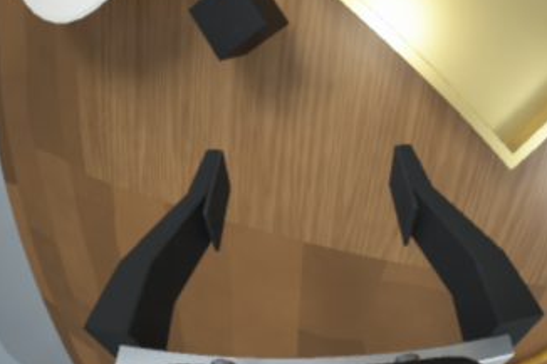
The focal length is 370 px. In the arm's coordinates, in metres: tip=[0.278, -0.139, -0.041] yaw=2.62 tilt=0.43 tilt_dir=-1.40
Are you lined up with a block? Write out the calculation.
Block: at (237, 15)
Spot straight below the gripper: (342, 123)
Error right in the image ≈ -0.037 m
Error up in the image ≈ 0.051 m
Image right, in the arm's axes = (cos(yaw), sin(yaw)) = (cos(2.62), sin(2.62)) = (-0.867, 0.498)
Image up, in the arm's axes = (-sin(yaw), cos(yaw)) = (-0.498, -0.867)
Move = error right × image right + error up × image up = -0.037 × (-0.867, 0.498) + 0.051 × (-0.498, -0.867) = (0.007, -0.063) m
Goal = tip + move = (0.278, -0.139) + (0.007, -0.063) = (0.285, -0.202) m
Length of the move = √(0.007² + (-0.063)²) = 0.063 m
Lined up (within 0.02 m)? 0.063 ≥ 0.02, so no
